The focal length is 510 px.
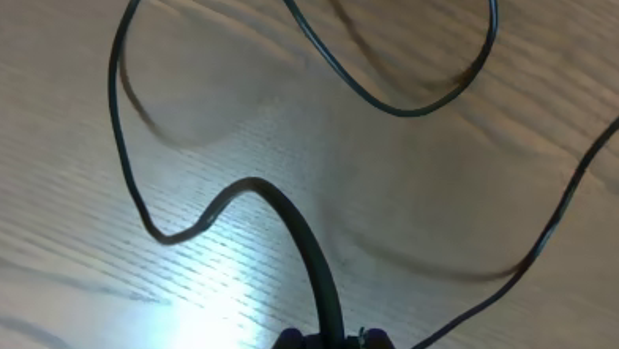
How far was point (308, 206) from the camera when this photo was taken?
1.122 feet

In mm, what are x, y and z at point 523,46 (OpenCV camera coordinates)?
(137, -82, 321)

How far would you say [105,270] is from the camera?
351mm

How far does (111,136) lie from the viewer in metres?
0.333

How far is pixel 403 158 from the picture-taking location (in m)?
0.335

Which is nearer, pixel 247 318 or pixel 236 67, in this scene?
pixel 236 67

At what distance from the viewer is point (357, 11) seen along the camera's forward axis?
318 mm

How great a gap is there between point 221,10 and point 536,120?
0.699 ft

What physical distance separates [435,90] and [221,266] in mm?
183

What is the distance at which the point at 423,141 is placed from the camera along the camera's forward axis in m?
0.333

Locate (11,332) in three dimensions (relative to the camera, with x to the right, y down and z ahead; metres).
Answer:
(-0.204, 0.109, 0.360)

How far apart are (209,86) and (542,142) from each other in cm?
22.0

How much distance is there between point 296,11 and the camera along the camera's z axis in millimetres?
316

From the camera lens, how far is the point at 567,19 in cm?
31.8

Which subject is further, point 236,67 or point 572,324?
point 572,324

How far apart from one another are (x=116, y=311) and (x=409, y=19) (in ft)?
0.905

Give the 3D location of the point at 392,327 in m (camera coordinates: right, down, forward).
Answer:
(0.059, 0.108, 0.359)

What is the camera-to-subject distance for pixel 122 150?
335 mm

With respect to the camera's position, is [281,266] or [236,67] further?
[281,266]

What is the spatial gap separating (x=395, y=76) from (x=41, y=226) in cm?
25.1

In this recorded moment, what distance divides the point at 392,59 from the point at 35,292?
0.285m
